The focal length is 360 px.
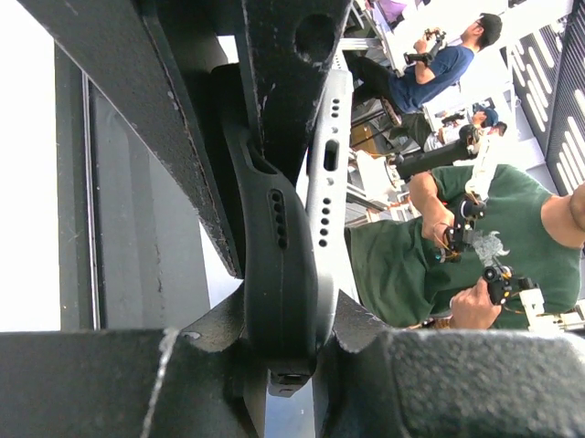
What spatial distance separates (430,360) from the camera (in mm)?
32

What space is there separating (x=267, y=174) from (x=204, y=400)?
0.043 metres

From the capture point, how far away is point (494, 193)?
95.4 centimetres

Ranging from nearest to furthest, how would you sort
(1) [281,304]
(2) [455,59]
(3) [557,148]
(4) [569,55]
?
(1) [281,304]
(2) [455,59]
(4) [569,55]
(3) [557,148]

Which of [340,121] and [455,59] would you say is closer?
[340,121]

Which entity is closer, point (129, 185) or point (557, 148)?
point (129, 185)

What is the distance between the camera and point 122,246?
0.357 m

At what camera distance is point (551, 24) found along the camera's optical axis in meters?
3.552

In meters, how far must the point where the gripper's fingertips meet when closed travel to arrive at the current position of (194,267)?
0.304

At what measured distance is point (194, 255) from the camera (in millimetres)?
434

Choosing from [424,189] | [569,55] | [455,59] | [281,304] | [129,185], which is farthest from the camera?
[569,55]

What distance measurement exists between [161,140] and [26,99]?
34.0 cm

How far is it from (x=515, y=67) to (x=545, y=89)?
558 mm

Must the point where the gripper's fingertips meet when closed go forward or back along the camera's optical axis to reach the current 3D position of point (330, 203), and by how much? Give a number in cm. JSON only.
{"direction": "back", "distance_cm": 7.0}

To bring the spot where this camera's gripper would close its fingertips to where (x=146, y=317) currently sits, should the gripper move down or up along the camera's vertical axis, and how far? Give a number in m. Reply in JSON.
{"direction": "down", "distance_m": 0.075}

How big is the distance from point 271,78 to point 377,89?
323.5 cm

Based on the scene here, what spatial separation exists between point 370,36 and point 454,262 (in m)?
2.733

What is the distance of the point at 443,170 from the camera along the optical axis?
1032 mm

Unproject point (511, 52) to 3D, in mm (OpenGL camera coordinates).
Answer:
(2468, 1960, -4031)

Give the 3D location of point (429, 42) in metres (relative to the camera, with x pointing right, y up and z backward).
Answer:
(1.029, 1.392, -2.712)

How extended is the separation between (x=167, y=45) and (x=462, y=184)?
41.63 inches

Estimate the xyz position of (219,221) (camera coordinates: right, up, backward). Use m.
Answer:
(-0.021, 0.001, -0.100)

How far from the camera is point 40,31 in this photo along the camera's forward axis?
0.356 meters

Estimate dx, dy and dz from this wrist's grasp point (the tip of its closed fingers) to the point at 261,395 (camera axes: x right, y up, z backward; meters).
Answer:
(-0.006, -0.024, 0.064)

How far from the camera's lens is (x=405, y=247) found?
3.248 ft

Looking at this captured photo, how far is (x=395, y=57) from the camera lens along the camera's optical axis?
285.9 centimetres

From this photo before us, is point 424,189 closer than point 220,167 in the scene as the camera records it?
No
